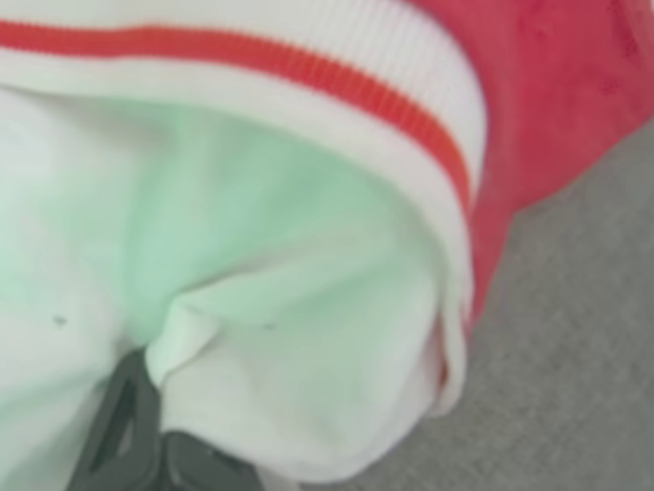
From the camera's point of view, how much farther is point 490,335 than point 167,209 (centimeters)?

2.9 centimetres

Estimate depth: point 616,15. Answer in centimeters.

13.7 centimetres

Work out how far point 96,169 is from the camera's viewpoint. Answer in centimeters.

8.4 centimetres

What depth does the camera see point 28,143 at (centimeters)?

8.1 centimetres

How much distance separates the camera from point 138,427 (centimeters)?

7.6 centimetres

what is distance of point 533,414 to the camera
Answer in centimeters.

11.8 centimetres

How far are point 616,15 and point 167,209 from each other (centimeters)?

9.8 centimetres

